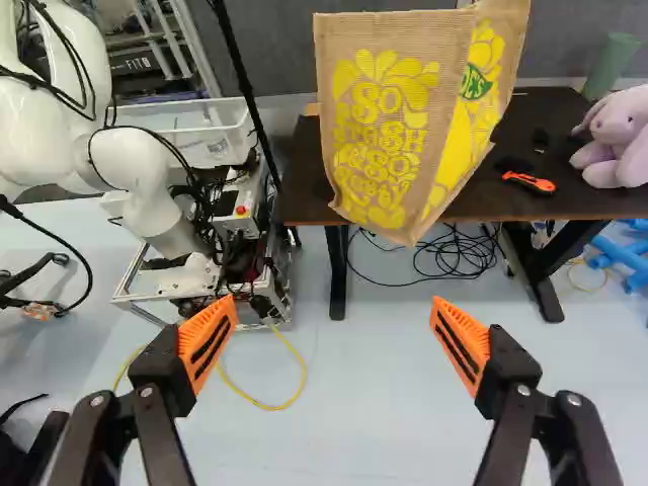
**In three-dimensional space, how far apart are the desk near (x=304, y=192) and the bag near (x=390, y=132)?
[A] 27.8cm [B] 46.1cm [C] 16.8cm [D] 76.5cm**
A

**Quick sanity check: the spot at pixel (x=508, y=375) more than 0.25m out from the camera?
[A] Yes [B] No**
B

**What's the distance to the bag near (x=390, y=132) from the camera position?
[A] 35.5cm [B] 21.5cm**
A

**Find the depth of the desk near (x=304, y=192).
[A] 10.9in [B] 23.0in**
B

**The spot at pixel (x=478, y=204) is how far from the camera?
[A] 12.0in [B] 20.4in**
B

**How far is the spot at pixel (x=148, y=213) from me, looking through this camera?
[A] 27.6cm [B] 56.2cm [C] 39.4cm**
B

